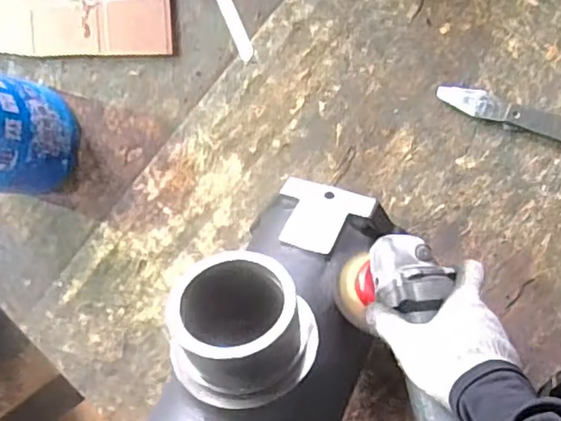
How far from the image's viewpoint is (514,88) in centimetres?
71.6

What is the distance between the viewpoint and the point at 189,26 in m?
0.851

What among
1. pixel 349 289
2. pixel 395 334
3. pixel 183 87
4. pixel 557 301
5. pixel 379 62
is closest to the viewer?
pixel 395 334

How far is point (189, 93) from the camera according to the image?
86.1cm

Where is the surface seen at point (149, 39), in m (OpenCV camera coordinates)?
(-0.164, -0.222, 0.865)

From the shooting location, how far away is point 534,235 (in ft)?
2.303

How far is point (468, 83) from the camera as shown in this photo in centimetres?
73.5

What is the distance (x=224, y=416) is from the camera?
1.641ft

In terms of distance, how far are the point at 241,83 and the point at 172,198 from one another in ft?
0.597

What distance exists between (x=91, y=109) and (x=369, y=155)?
0.392 m

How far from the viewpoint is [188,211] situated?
0.861 metres

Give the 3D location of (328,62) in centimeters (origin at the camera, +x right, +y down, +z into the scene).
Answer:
(6.5, -18.7, 79.5)

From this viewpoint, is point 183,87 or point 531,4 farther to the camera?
point 183,87

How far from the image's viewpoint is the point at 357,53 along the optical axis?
0.781m

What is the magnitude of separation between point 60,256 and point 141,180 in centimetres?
17.2

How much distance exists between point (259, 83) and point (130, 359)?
0.425m

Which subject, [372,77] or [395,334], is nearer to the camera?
[395,334]

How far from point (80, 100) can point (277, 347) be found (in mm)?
545

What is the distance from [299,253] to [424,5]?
36.5 centimetres

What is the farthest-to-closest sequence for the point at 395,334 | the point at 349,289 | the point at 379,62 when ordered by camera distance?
the point at 379,62 → the point at 349,289 → the point at 395,334

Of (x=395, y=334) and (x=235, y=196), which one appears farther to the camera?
(x=235, y=196)

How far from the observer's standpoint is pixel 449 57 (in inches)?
29.29

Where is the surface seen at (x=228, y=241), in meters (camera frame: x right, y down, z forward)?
(-0.065, 0.043, 0.841)
